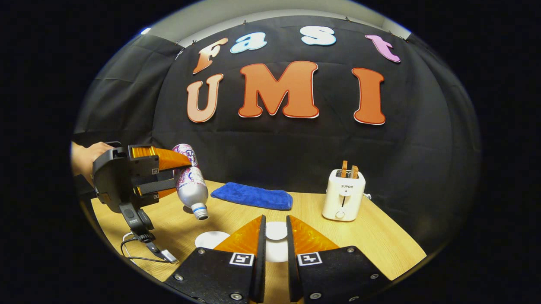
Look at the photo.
- Estimate the depth separation of pixel (350, 83) relative to pixel (196, 235). (Unit: m)
= 0.161
- Estimate the depth separation of pixel (228, 168) relative to pixel (272, 141). (Unit: m)
= 0.095
- Estimate the depth separation of pixel (214, 217) relative to pixel (250, 234). (Unit: m)
= 0.297
- Give me the depth of pixel (250, 189). (Unit: m)
= 0.640
- Say how far pixel (250, 234) is from pixel (214, 217). (Unit: m)
= 0.385
- How much distance lies between pixel (228, 168) and pixel (272, 141), point to point in m?
= 0.297
- how far away is pixel (250, 189) from pixel (350, 83)
(Unit: m)
= 0.711
